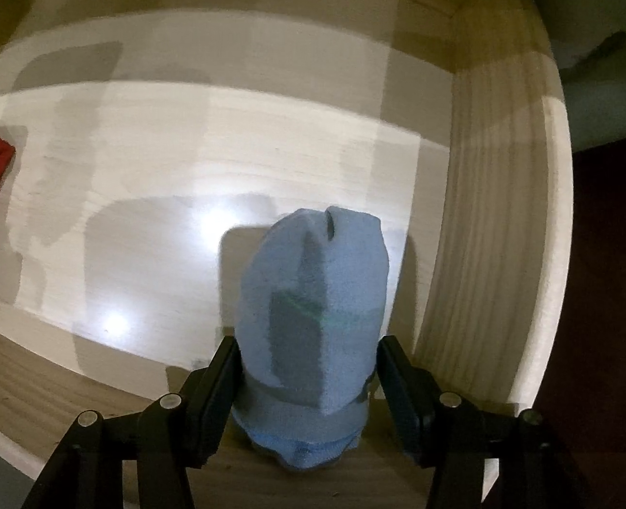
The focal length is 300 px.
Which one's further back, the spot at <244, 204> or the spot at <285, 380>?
the spot at <244, 204>
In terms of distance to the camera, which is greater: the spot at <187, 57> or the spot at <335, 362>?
the spot at <187, 57>
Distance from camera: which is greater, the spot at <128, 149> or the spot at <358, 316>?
the spot at <128, 149>
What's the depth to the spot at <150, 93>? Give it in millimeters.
108 mm
